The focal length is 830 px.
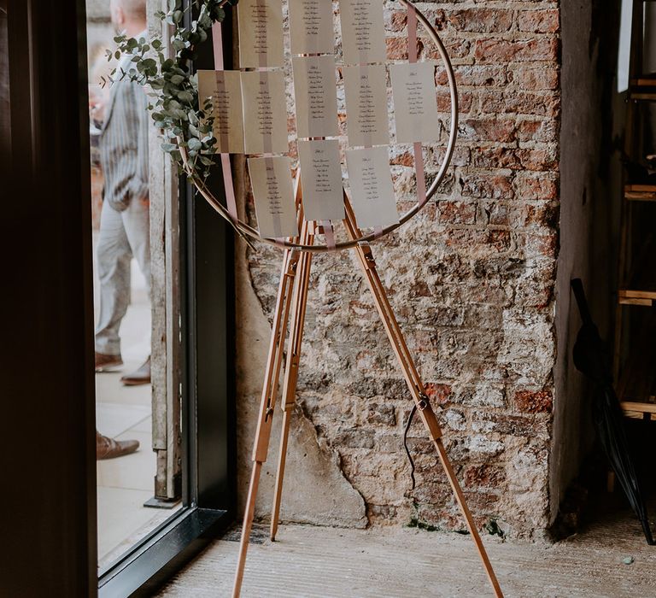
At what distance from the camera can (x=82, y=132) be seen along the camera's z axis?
5.93 feet

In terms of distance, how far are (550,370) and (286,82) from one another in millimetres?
1215

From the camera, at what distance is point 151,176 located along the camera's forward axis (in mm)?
2578

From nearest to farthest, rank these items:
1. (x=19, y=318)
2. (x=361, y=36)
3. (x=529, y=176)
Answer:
(x=19, y=318)
(x=361, y=36)
(x=529, y=176)

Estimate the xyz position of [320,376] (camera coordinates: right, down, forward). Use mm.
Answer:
(-24, 255, 2729)

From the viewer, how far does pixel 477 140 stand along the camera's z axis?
2.52m

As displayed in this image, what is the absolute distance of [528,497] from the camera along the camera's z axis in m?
2.61

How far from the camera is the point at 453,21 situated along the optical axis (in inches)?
97.5

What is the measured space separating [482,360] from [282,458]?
708mm

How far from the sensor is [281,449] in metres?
2.42

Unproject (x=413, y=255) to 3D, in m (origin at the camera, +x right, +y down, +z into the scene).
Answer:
(0.27, -0.14, 2.61)

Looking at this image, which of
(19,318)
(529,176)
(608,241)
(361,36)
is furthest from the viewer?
(608,241)

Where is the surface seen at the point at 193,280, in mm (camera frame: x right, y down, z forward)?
(-440, -60, 2707)

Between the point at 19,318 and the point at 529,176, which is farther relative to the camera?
the point at 529,176

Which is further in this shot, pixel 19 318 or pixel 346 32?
pixel 346 32

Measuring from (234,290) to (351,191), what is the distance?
78 centimetres

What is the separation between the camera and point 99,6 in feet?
7.19

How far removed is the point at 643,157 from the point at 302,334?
1875 millimetres

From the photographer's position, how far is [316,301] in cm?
270

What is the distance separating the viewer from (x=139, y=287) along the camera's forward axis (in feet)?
8.21

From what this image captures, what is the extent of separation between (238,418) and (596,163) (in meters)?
1.68

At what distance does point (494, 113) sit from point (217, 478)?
148 cm
